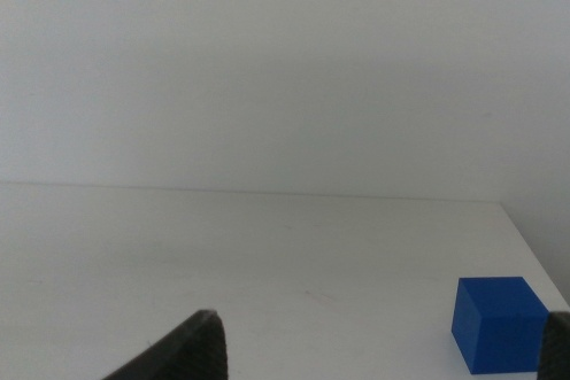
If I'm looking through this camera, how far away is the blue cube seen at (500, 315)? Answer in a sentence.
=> The camera is 35.5 cm from the blue cube seen at (500, 315).
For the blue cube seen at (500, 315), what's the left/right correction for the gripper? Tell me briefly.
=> Just about 8.9 cm right.
